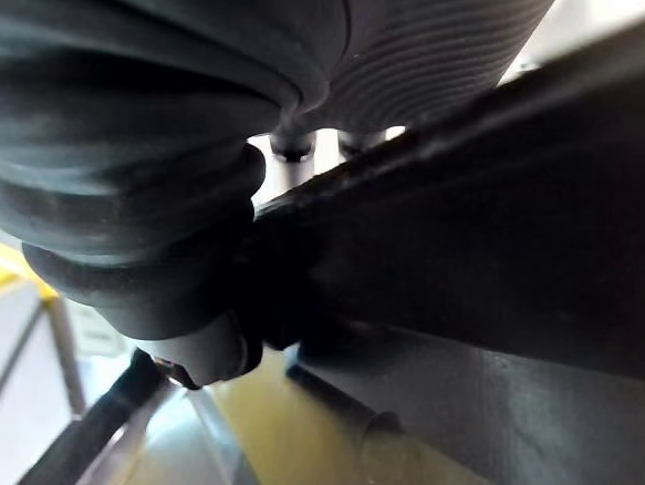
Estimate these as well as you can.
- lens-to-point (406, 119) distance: 9.4 cm
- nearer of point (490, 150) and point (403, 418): point (490, 150)
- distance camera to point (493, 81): 8.9 cm
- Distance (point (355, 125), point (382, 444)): 8.1 cm
